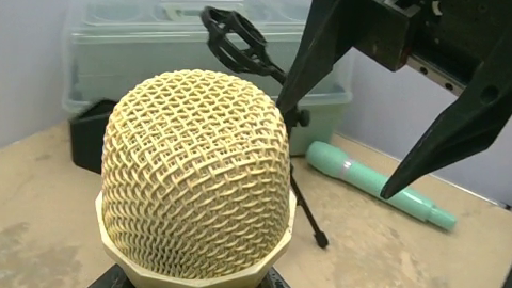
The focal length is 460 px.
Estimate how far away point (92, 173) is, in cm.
70.0
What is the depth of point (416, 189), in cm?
71.8
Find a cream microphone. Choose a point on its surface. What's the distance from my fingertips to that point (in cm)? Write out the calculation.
Where the fingertips would meet: pixel (198, 270), depth ≈ 14.8 cm
Cream microphone: pixel (194, 202), depth ≈ 9.3 cm
Forward = object depth − fingertip depth = 9.3 − 14.8 = -5.5 cm
Right of the fingertips ≈ 0.2 cm
Down from the fingertips ≈ -2.3 cm
Distance = √(forward² + right² + down²) = √((-5.5)² + 0.2² + (-2.3)²) = 6.0 cm
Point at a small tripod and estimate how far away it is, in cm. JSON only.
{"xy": [223, 21], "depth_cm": 49.4}
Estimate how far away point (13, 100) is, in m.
0.725
